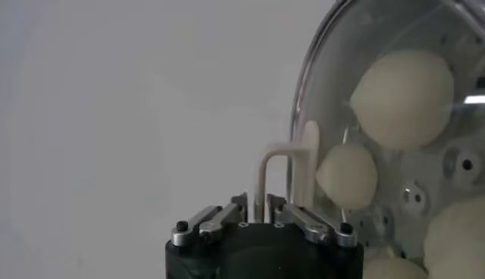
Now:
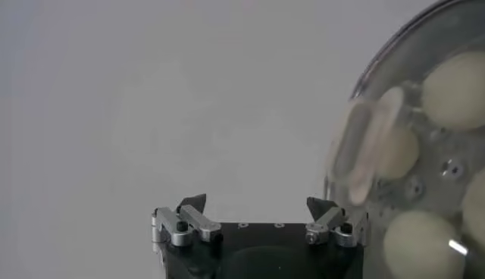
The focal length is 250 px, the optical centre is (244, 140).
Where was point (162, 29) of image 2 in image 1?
[87, 109]
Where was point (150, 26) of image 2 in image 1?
[74, 109]
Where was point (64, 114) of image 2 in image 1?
[13, 225]
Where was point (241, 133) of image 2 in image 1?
[203, 188]
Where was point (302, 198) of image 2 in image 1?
hidden
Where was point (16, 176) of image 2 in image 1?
out of view
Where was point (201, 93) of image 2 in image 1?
[148, 161]
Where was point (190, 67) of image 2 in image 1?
[128, 139]
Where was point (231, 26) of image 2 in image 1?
[156, 85]
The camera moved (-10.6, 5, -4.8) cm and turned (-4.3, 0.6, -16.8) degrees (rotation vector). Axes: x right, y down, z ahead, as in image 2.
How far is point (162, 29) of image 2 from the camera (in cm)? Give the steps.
In image 1: (87, 109)
Lens distortion: small
With the camera's turn undone = (87, 109) rotated by (4.3, -0.6, 16.8) degrees = (99, 44)
Disparity in x = 99 - 162 = -63 px
Pixels from centre = 99 - 244 = -145 px
Depth = (focal length * move right - pixels from centre * move ahead) / disparity = (250 * (-10.6) - (-145) * (-4.8)) / (-63) = (-2650 - 696) / (-63) = -3346 / (-63) = 53.1 cm
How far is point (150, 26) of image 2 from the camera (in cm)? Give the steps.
In image 1: (74, 109)
Lens distortion: small
With the camera's turn undone = (74, 109) rotated by (4.3, -0.6, 16.8) degrees = (86, 40)
Disparity in x = 86 - 150 = -64 px
Pixels from centre = 86 - 244 = -158 px
Depth = (focal length * move right - pixels from centre * move ahead) / disparity = (250 * (-10.6) - (-158) * (-4.8)) / (-64) = (-2650 - 758.4) / (-64) = -3408.4 / (-64) = 53.3 cm
